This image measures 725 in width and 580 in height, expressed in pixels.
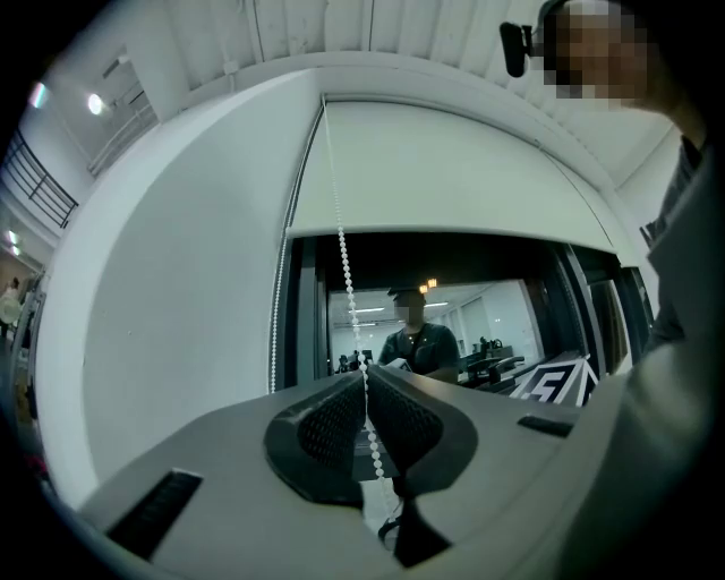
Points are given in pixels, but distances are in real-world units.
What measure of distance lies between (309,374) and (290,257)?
0.724 ft

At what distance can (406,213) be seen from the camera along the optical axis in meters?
0.330

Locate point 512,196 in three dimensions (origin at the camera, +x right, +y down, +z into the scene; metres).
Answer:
(0.463, -0.282, 0.389)

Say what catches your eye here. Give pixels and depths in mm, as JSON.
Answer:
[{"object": "blind", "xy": [453, 170], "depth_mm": 407}]

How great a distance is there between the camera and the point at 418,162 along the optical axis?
0.411 meters

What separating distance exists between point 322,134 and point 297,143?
6.70 inches

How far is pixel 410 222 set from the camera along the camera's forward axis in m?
0.321

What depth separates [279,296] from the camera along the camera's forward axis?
0.285 m

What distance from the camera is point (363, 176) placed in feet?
1.231

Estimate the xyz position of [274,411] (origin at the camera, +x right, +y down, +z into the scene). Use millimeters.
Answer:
(-34, 48, 53)

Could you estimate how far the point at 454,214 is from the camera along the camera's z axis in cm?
33.6

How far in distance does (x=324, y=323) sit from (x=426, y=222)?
0.965 feet

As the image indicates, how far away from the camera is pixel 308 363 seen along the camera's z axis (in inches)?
10.87

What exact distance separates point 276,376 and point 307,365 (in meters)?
0.056

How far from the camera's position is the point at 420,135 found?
49.5 cm

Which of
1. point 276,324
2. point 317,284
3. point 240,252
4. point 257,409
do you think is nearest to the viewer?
point 257,409

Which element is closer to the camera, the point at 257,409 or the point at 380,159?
the point at 257,409

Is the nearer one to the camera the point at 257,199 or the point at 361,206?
the point at 257,199
